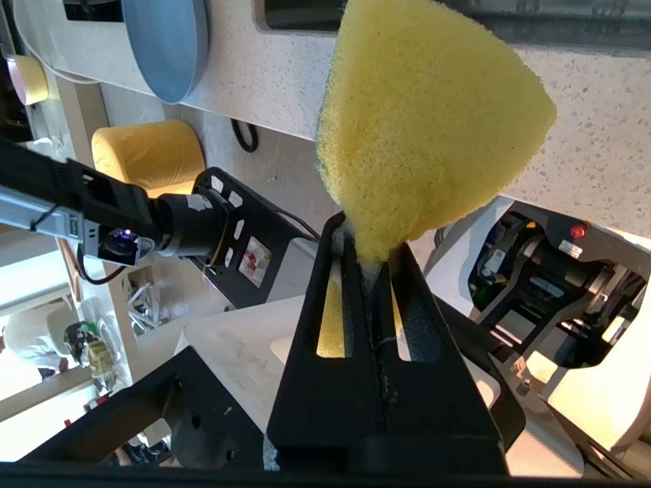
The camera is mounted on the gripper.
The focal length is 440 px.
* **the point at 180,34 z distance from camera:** 564 millimeters
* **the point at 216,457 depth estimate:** 244 millimeters
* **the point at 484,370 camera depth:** 418 millimeters
